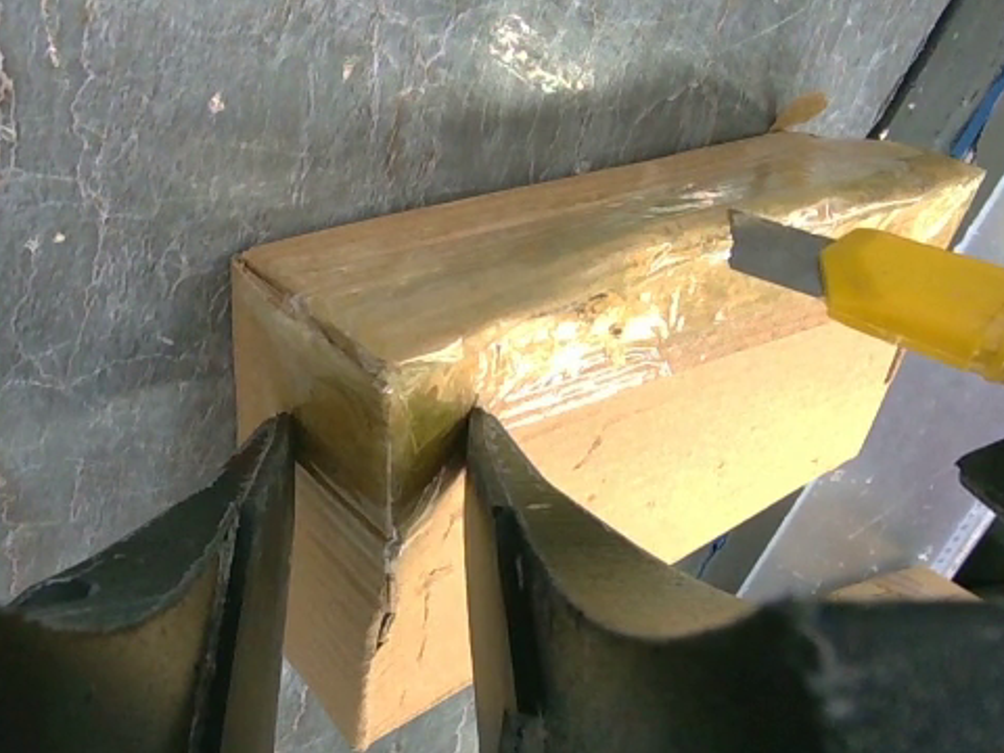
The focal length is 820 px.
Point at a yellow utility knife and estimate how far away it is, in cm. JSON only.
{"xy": [963, 310], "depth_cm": 12.4}
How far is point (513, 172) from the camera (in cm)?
18.5
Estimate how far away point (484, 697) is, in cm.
11.7
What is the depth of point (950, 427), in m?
0.479
